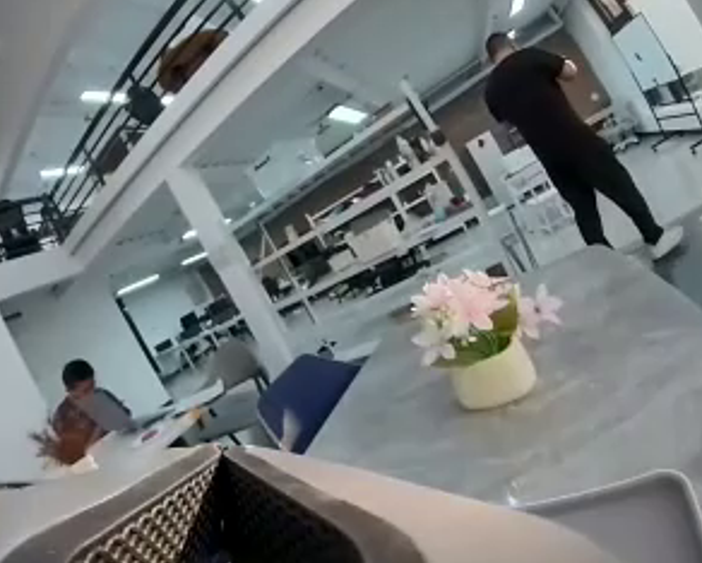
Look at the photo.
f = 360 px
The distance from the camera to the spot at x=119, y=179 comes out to 10.4 feet.
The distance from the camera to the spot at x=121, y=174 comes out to 10.3 feet.
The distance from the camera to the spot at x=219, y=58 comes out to 8.0 feet.
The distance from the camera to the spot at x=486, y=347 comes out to 1.8 feet.
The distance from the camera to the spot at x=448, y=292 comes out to 1.8 feet.
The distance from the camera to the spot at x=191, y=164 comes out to 10.3 feet.
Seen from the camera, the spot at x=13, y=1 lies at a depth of 9.1 feet.
